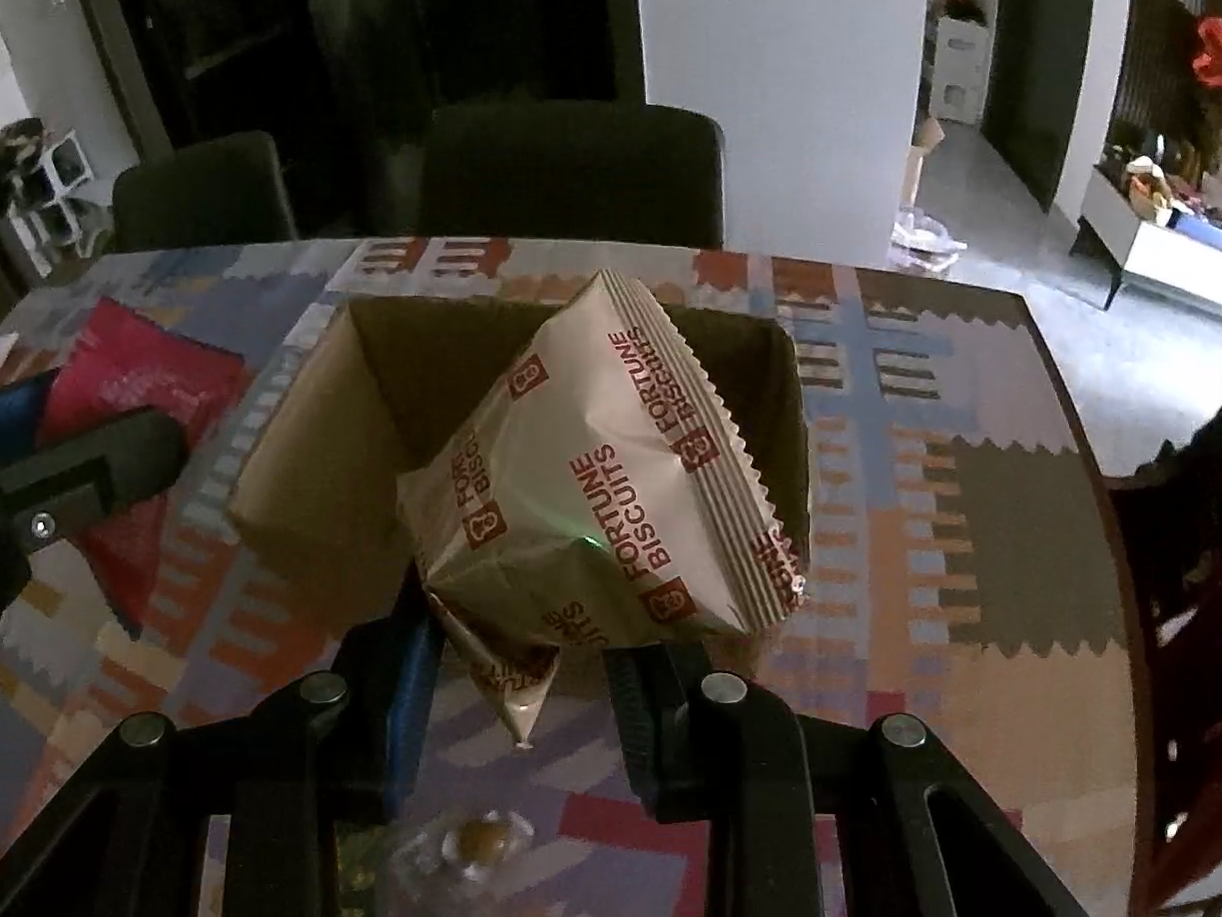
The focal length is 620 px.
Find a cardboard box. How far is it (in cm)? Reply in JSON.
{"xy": [398, 374], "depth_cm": 35.7}
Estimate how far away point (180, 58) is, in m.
1.49
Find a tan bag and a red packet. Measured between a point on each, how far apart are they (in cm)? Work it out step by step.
Tan bag: at (598, 500), depth ≈ 8.5 cm
Red packet: at (126, 365), depth ≈ 12.2 cm
Difference in the image plane ≈ 10.5 cm
Depth difference = 12.2 − 8.5 = 3.7 cm
Total distance = √(difference in the image plane² + depth difference²) = √(10.5² + 3.7²) = 11.1 cm
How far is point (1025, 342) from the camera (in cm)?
42.9
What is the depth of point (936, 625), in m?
0.29
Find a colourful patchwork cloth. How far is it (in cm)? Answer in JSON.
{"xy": [963, 590], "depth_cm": 29.9}
